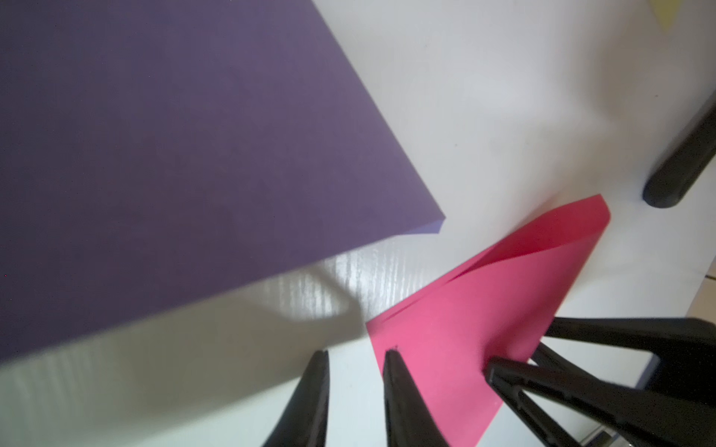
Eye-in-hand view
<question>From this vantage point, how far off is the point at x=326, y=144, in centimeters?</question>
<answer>about 7.8cm</answer>
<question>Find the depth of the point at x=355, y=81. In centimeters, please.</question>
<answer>about 7.4cm</answer>
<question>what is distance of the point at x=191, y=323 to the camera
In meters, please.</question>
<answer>about 0.076m</answer>
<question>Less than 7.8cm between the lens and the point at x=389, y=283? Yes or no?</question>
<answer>no</answer>
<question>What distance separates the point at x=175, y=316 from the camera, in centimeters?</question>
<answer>about 7.3cm</answer>
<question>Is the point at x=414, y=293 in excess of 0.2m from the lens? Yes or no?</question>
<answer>no</answer>
